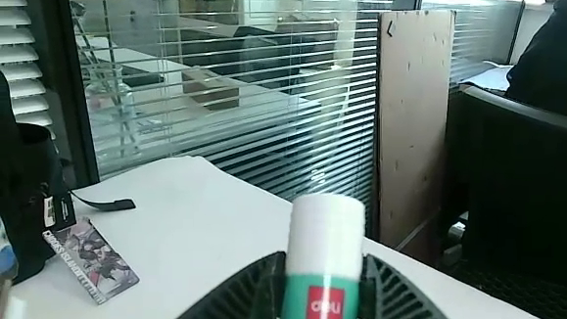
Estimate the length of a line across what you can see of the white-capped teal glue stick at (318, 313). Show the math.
Real size ≈ 2.1 cm
Edges: (282, 311), (356, 317)
Apparent size = √((356 − 282)² + (317 − 311)²) = 74 px
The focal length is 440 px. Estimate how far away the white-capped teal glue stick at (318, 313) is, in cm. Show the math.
Distance = focal length × real size ÷ apparent size = 440 × 2.1 ÷ 74 = 12.5 cm
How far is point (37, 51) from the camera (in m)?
0.59
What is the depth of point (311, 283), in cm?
12.5
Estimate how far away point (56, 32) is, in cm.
58.9
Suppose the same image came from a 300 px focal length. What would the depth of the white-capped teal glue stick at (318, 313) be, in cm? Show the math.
Distance = focal length × real size ÷ apparent size = 300 × 2.1 ÷ 74 = 8.5 cm
